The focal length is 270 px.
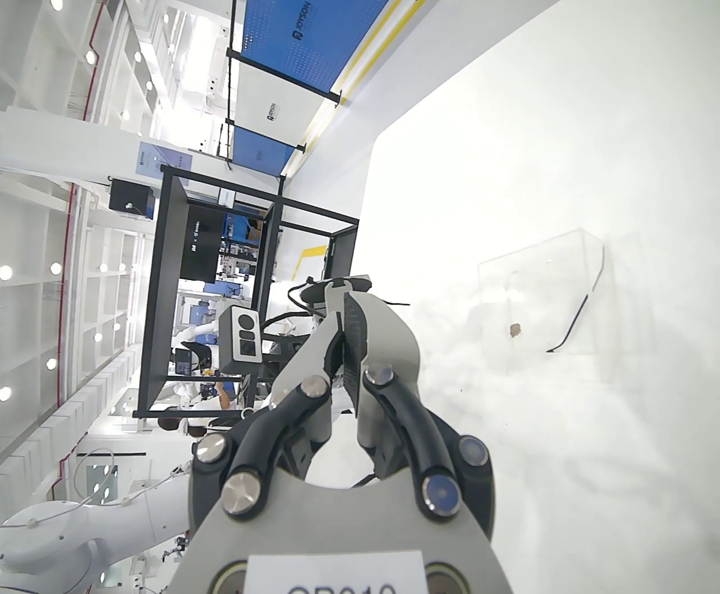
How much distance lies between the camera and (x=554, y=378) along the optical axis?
23.2cm

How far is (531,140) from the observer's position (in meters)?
0.279

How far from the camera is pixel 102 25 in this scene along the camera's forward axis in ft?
9.238

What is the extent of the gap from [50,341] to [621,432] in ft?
17.081

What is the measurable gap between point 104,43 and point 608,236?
16.877ft

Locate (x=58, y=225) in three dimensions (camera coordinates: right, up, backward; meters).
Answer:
(-3.750, 0.916, -3.264)

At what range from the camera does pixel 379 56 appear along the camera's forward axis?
7.105ft

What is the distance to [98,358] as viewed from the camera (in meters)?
4.198

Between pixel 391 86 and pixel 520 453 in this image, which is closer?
pixel 520 453

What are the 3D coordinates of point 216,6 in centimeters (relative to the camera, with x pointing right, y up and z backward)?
(-154.1, 333.3, -281.4)

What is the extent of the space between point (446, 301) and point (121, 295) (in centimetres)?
590.3

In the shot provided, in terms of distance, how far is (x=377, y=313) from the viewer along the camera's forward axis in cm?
10.2

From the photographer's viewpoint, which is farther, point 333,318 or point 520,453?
point 520,453

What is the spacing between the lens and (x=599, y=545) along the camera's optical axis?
18.1 centimetres

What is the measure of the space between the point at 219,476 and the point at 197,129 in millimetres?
5666

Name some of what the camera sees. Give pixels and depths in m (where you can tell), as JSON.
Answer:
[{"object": "thin black strip", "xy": [572, 324], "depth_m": 0.223}, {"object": "clear box", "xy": [540, 263]}]

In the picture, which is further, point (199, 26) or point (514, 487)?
point (199, 26)

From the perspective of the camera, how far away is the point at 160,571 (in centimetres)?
296.5
